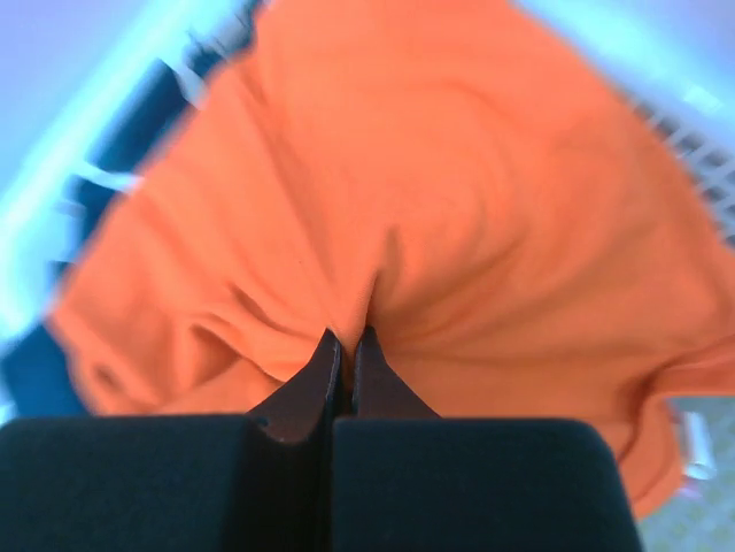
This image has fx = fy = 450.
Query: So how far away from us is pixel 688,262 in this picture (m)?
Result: 0.16 m
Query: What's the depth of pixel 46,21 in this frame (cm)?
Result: 19 cm
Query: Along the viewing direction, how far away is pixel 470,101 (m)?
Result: 0.17 m
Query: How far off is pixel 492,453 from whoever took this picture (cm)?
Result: 3 cm
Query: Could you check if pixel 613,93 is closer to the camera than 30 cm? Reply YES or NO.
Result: YES
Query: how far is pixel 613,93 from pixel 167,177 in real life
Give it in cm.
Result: 18 cm
